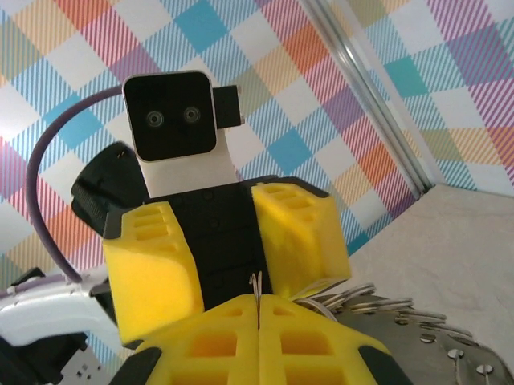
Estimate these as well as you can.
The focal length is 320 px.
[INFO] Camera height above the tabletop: 47.2 cm
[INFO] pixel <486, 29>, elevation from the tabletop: 33.5 cm
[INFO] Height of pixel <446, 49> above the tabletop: 32.6 cm
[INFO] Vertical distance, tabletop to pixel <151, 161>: 47.3 cm
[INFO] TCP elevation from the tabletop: 42.0 cm
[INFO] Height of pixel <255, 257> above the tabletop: 40.1 cm
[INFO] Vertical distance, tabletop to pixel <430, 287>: 0.0 cm
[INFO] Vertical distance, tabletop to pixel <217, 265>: 41.2 cm
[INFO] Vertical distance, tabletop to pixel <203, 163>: 45.5 cm
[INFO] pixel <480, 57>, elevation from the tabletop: 29.6 cm
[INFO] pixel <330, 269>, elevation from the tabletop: 41.4 cm
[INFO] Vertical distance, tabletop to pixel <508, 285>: 0.0 cm
